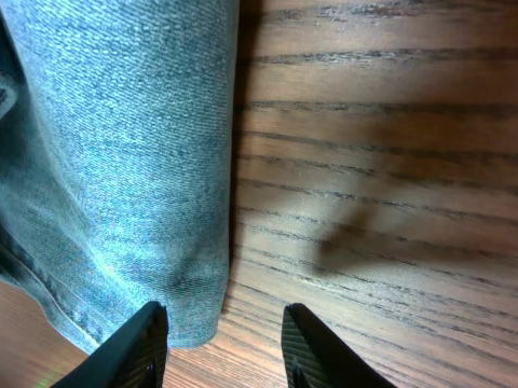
Checking alignment with the denim @ (86, 114): does the arm go left or right? Reply in plain English.
I'd say left.
In the wrist image, what vertical offset does the denim @ (86, 114) have from the end effector's pointing axis? Reply in plain English.
Move 0.055 m up.
By how much should the gripper move forward to bring its tips level with the denim @ (86, 114)? Reply in plain English.
0.005 m along the approach axis.
